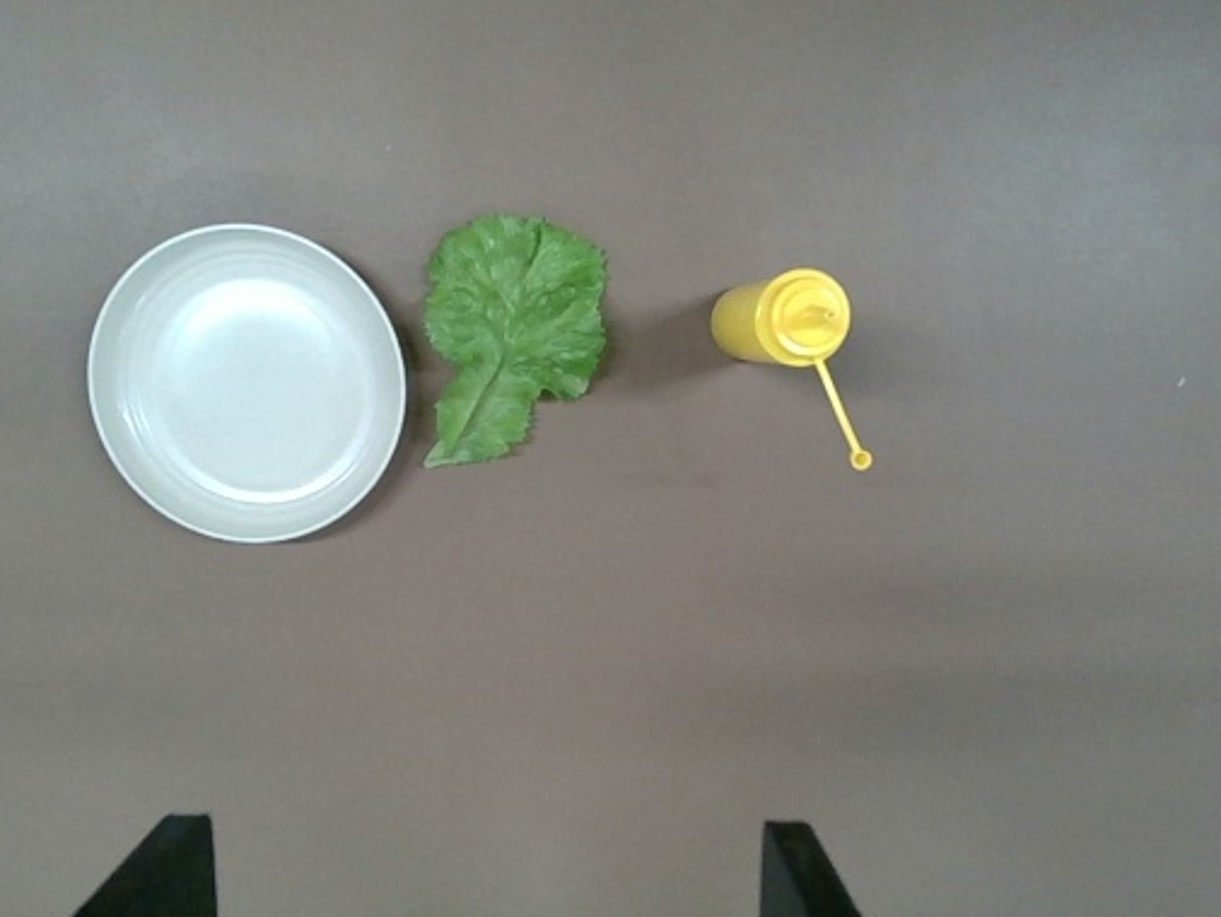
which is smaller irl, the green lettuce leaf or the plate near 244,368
The green lettuce leaf

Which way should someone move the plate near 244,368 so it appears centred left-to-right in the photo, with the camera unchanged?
Right

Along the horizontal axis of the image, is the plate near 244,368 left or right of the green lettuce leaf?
Left

